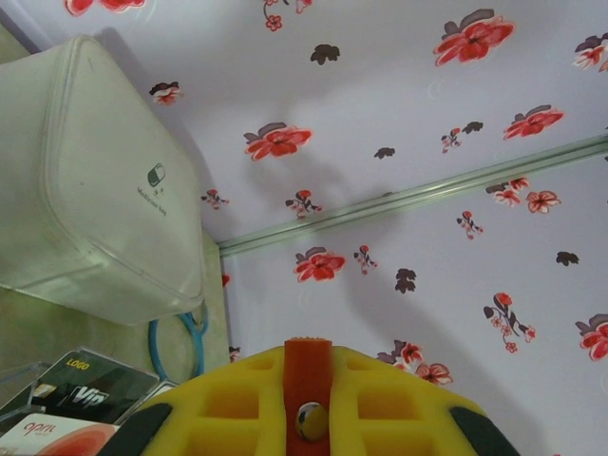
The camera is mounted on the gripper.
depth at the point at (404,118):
0.669 meters
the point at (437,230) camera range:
0.841 meters
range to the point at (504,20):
0.539 meters
